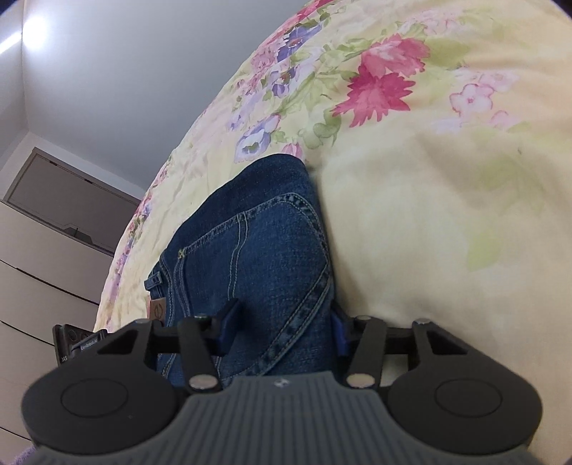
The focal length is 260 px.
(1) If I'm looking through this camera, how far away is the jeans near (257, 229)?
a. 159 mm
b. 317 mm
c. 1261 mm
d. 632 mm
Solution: a
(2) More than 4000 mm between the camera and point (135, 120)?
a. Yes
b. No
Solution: b
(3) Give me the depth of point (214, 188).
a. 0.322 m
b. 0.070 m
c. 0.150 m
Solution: a
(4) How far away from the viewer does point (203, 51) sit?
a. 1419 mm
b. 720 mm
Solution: a
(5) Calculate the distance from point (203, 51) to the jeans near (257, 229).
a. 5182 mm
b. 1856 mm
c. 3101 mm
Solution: b
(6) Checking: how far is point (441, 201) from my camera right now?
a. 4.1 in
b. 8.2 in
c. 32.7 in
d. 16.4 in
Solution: a
